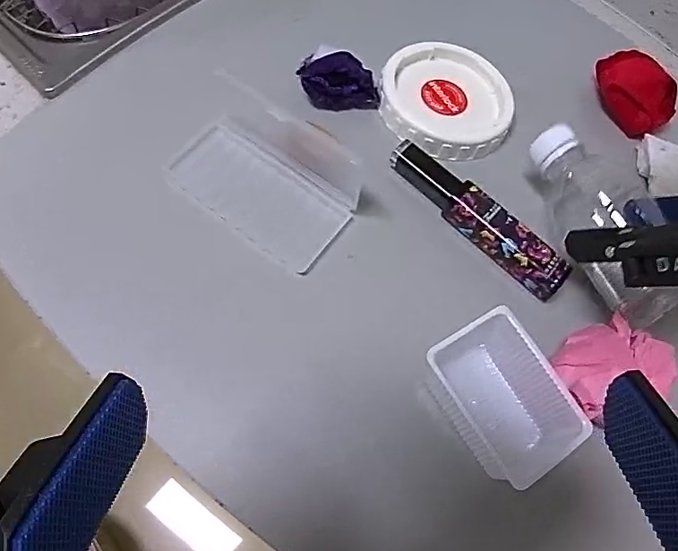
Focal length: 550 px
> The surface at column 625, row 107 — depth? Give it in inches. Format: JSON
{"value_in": 14.2}
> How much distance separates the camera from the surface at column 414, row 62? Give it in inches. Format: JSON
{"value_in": 14.4}
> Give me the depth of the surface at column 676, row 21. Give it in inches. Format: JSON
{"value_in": 16.3}
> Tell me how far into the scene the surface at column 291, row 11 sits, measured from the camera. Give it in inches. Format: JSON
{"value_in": 15.3}
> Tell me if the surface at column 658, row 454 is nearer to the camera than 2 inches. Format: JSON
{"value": false}
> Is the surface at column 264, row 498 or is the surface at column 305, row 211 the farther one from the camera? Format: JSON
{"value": "surface at column 305, row 211"}
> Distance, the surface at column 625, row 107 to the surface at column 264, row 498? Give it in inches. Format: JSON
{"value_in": 14.2}
